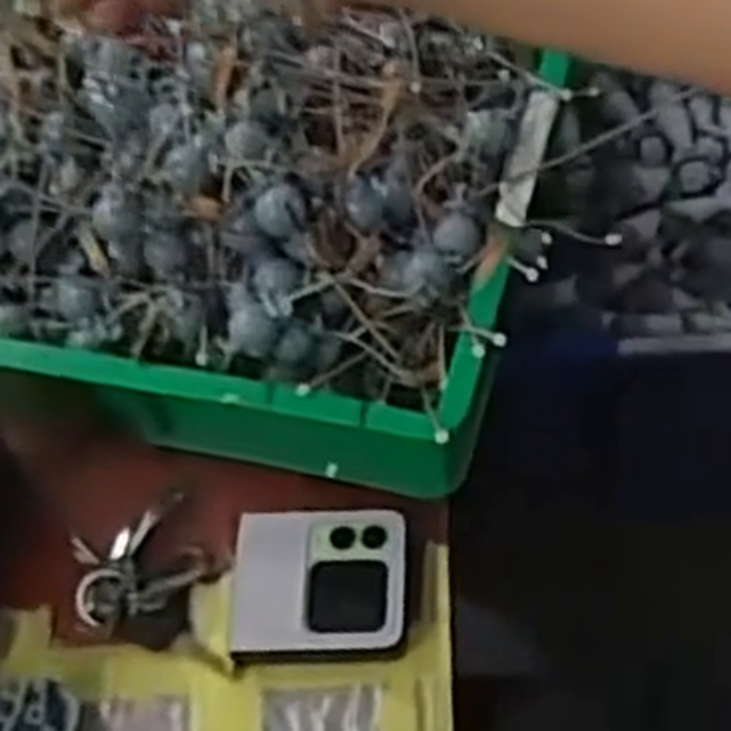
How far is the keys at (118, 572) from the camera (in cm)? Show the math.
Opposite edges: (74, 611), (206, 554)
Physical size across the line of sight ≈ 7.4 cm
Apparent size = √((206 - 74)² + (611 - 554)²) = 144 px
Focal length ≈ 1270 px
Depth = focal length · physical size / apparent size = 1270 · 7.4 / 144 = 65.3 cm
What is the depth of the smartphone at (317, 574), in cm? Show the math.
Opposite edges: (231, 583), (406, 583)
Physical size across the line of sight ≈ 8.8 cm
Apparent size = 406 - 231 = 175 px
Depth = focal length · physical size / apparent size = 1270 · 8.8 / 175 = 63.9 cm
